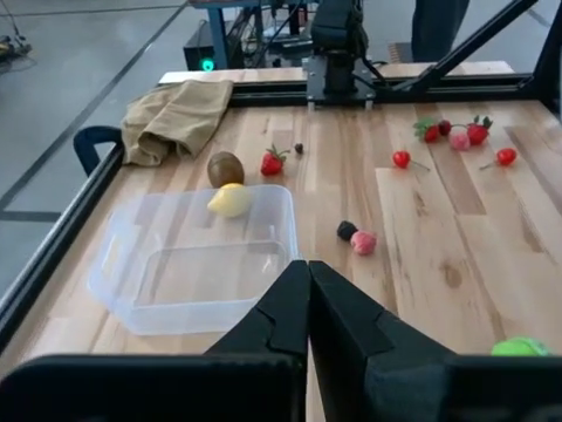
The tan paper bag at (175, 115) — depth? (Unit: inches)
About 26 in.
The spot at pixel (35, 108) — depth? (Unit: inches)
About 110 in.
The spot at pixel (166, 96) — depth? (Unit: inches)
About 29 in.
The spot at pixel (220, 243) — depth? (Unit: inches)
About 19 in.
